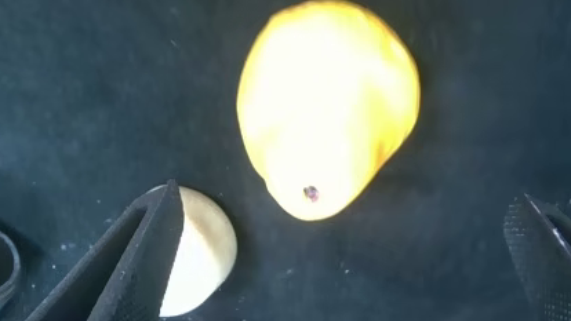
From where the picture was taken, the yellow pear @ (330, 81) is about 0.139 m away.
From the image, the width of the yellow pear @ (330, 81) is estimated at 0.059 m.
